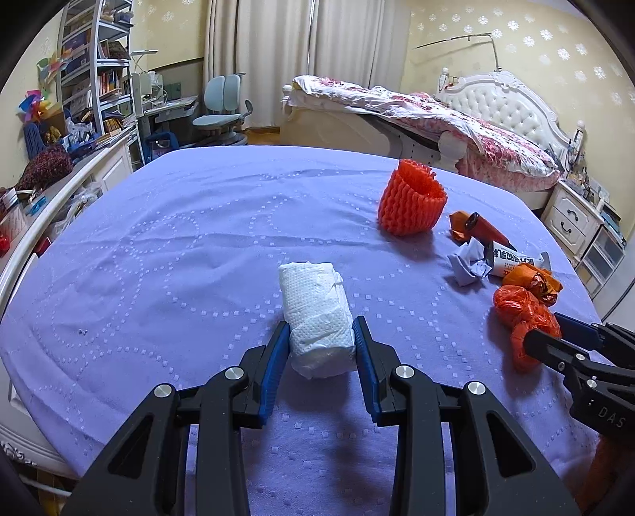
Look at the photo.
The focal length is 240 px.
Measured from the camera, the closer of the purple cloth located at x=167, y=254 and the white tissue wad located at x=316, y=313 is the white tissue wad.
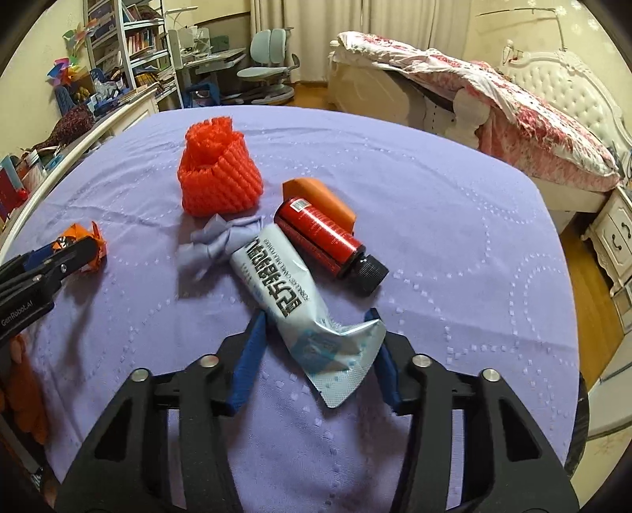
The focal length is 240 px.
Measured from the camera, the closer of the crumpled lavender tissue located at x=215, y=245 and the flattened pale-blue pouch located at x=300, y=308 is the flattened pale-blue pouch.
